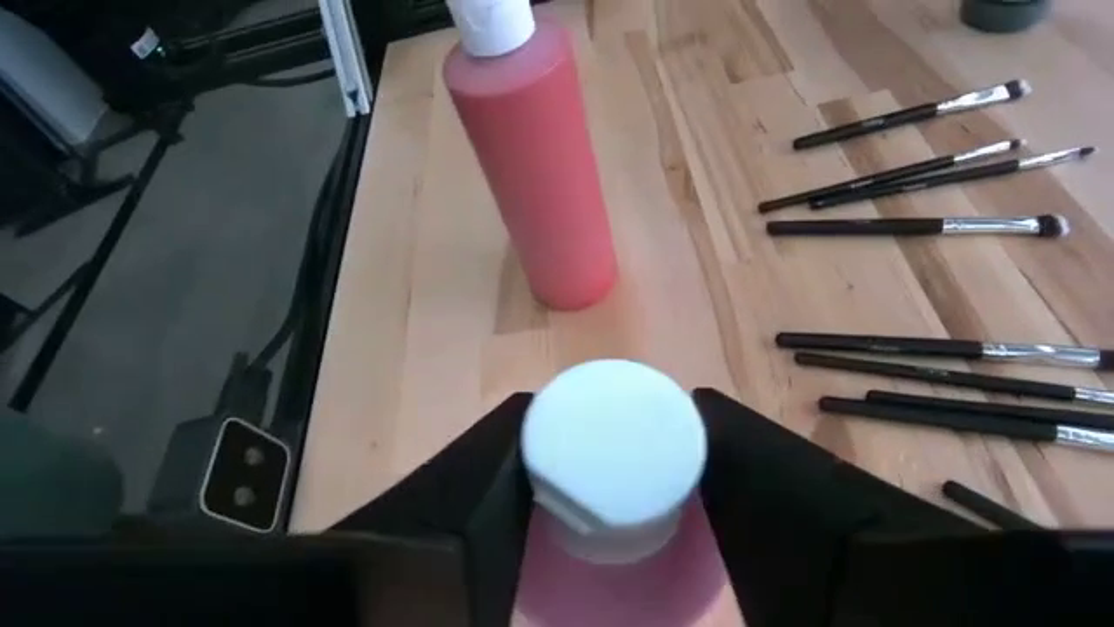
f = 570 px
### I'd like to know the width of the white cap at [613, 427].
The white cap at [613, 427]: about 2.6 centimetres.

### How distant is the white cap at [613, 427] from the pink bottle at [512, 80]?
Roughly 15.4 centimetres.

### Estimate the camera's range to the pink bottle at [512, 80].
It's 19.9 centimetres away.

